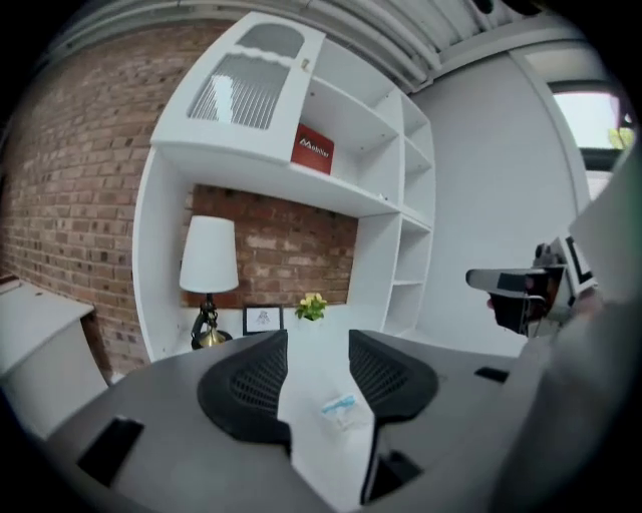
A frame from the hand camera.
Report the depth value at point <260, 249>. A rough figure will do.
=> ~0.58 m
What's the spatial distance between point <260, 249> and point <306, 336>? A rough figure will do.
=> ~0.39 m
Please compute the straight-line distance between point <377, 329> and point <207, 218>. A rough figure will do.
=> ~0.65 m
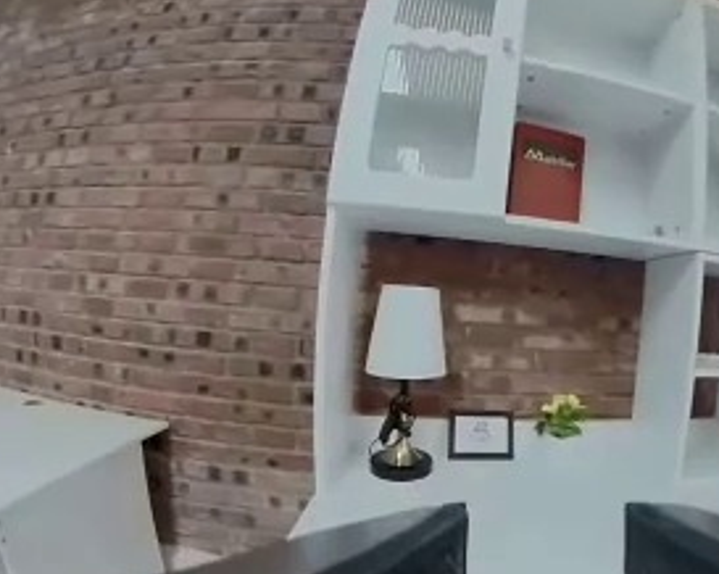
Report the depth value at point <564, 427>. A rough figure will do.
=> ~0.74 m
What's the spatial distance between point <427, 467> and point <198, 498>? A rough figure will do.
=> ~0.72 m
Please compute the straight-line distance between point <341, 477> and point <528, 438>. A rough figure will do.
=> ~0.43 m
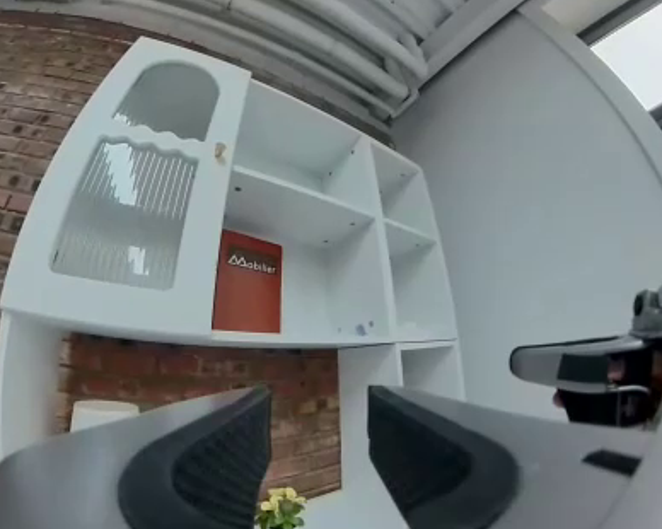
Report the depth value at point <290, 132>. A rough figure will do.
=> ~0.74 m
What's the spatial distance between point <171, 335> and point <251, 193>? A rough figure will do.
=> ~0.35 m
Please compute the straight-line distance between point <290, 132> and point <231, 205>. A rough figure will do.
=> ~0.34 m
